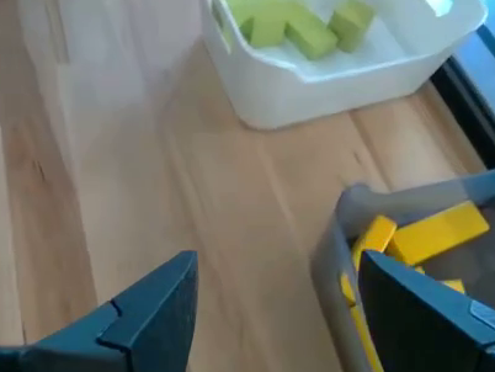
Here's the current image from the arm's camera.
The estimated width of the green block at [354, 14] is 3 centimeters.
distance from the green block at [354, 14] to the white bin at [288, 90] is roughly 13 centimeters
